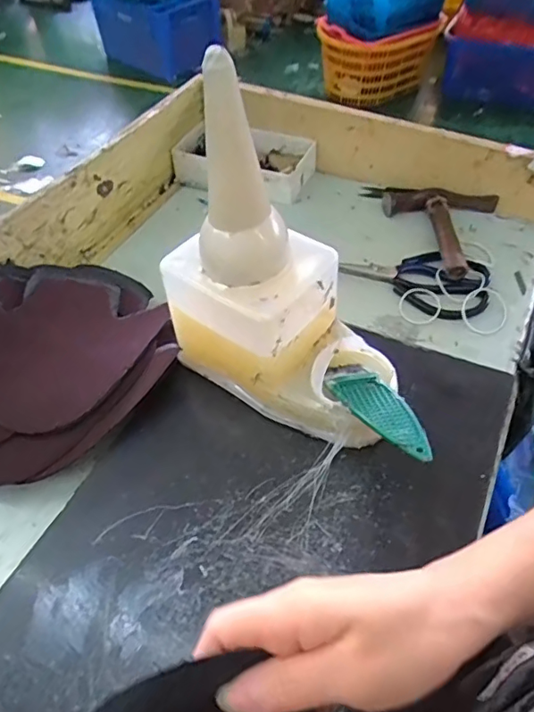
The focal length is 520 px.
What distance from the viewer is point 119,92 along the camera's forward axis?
2.42 meters

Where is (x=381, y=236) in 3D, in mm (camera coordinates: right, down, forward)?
(145, -151, 660)

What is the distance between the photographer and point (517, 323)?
1.837 feet

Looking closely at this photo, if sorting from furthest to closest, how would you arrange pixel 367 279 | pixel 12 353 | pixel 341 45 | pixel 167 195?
pixel 341 45 → pixel 167 195 → pixel 367 279 → pixel 12 353

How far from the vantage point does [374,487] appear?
41.9cm

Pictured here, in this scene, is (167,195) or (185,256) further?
(167,195)

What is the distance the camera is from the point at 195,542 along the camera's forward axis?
396mm

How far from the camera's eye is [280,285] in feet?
1.32

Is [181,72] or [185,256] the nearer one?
[185,256]

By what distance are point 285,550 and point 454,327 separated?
0.31 meters

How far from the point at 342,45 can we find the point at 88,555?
240.3cm

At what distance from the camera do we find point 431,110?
8.019 ft

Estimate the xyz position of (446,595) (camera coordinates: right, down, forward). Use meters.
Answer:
(0.076, 0.102, 0.223)

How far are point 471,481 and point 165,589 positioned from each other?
250 mm

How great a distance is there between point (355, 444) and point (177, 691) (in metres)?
0.25

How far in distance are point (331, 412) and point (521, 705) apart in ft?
0.76

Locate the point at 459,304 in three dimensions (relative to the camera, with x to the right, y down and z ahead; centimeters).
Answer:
(21.1, -5.6, 57.3)

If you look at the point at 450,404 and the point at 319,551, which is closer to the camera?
the point at 319,551

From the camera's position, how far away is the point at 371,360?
1.467ft

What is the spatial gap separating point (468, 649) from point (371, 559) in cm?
17.7

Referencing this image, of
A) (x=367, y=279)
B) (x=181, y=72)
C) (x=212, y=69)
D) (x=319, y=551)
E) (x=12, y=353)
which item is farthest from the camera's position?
(x=181, y=72)

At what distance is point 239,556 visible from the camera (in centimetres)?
39.0

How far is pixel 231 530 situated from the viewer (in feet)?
1.32
